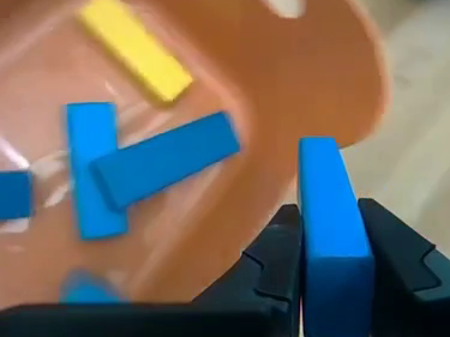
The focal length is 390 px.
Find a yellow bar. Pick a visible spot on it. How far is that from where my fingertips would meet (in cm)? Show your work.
Where the fingertips would meet: at (317, 228), depth ≈ 11.0 cm
Yellow bar: at (108, 18), depth ≈ 22.9 cm
Forward = object depth - fingertip depth = 22.9 - 11.0 = 11.9 cm
Right of the fingertips ≈ -11.3 cm
Down from the fingertips ≈ -10.3 cm
Distance = sqrt(forward^2 + right^2 + down^2) = sqrt(11.9^2 + (-11.3)^2 + (-10.3)^2) = 19.4 cm
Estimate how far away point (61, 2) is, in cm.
22.4
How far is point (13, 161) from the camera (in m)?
0.206
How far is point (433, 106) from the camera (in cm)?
38.3
